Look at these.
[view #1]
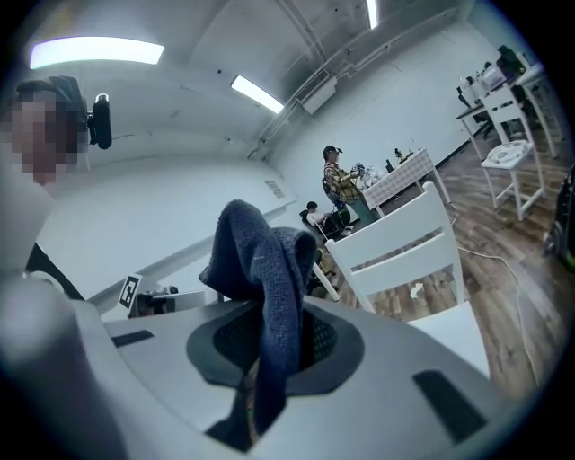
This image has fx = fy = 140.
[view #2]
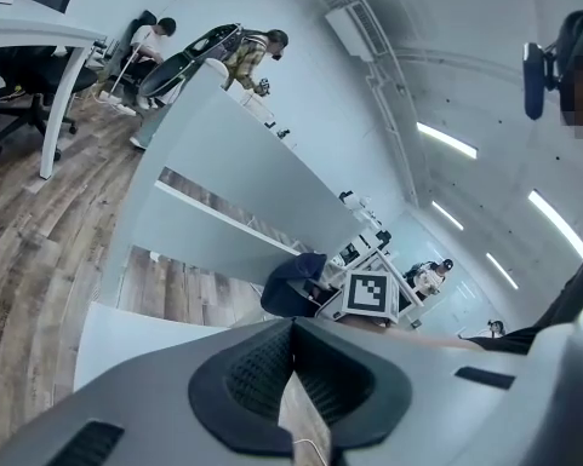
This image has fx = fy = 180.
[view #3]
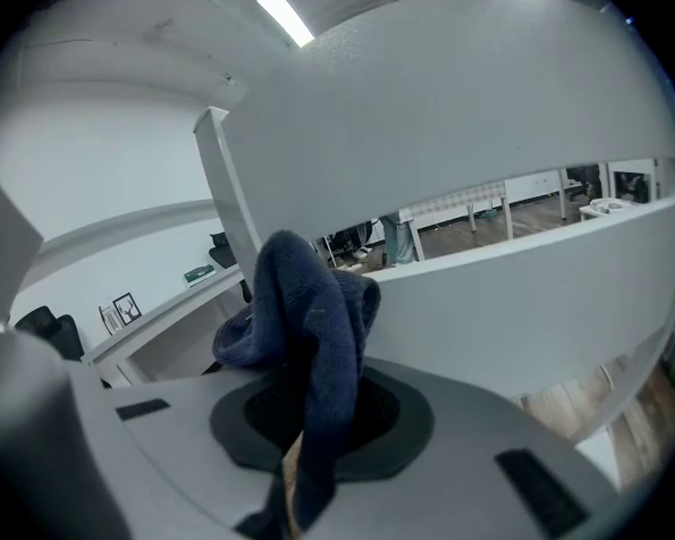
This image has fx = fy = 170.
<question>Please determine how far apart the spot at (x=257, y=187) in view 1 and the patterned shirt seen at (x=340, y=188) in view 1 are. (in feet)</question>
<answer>approx. 6 feet</answer>
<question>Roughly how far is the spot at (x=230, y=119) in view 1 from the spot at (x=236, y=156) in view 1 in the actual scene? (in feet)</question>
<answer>approx. 3 feet</answer>
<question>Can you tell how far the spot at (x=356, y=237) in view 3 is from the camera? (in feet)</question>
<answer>approx. 9 feet</answer>
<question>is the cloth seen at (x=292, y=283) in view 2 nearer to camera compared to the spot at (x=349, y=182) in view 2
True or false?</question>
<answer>true</answer>
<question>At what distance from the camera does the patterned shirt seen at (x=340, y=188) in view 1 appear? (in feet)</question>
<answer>approx. 6 feet</answer>
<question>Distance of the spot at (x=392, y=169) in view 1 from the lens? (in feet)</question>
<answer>approx. 4 feet</answer>
